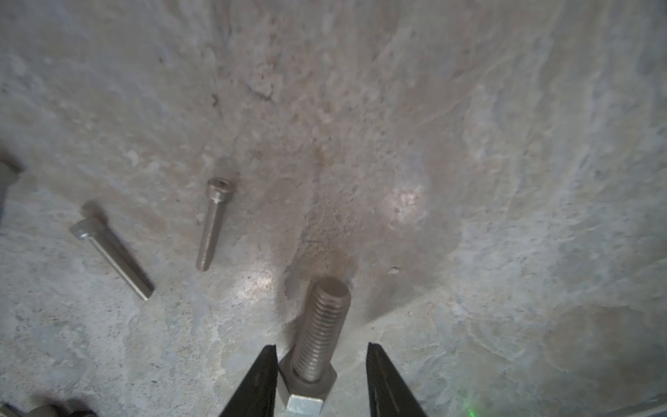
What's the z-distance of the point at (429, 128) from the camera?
About 7.3 cm
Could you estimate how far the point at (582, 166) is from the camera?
About 7.8 cm
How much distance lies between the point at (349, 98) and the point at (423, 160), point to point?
About 3.1 cm
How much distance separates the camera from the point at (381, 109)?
About 7.1 cm
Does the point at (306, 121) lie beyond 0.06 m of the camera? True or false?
True
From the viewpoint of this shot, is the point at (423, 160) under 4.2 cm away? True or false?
False
